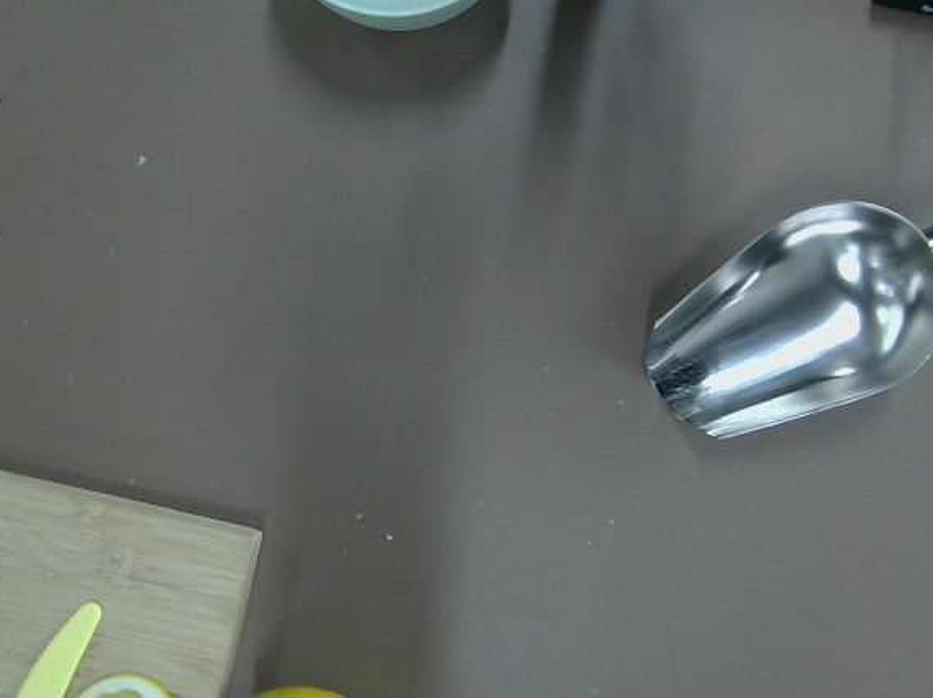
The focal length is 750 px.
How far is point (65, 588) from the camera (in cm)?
38.3
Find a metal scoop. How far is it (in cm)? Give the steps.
Position in the image: (827, 311)
Edges: (809, 209), (871, 392)
Span in the image = √((871 − 809)² + (392 − 209)²) = 193 px
Real span ≈ 9.8 cm
Depth = focal length × real span ÷ span in the image = 750 × 9.8 ÷ 193 = 38.1 cm
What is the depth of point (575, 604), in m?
0.40
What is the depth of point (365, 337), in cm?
41.1
